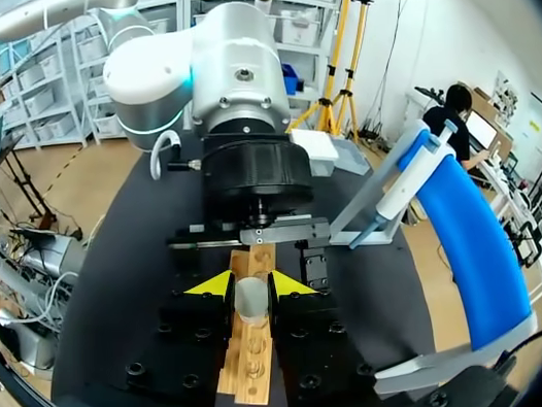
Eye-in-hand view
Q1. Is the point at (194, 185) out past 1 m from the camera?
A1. no

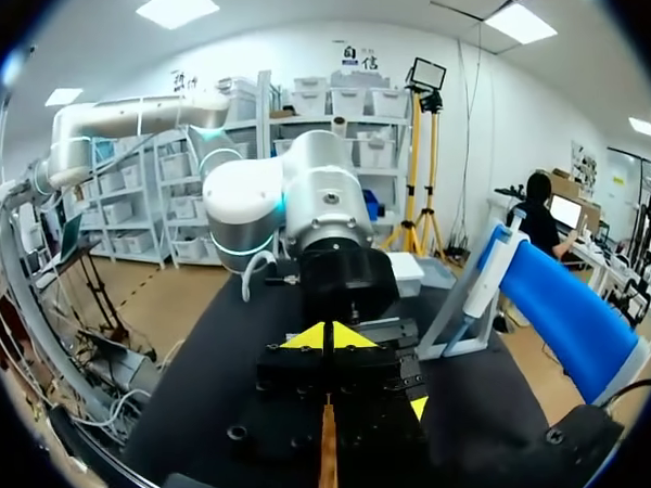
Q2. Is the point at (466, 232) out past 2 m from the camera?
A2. yes

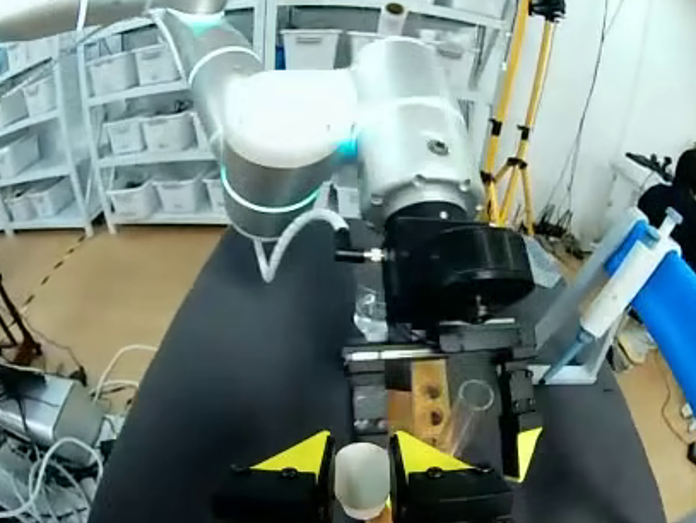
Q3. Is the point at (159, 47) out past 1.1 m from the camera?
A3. yes

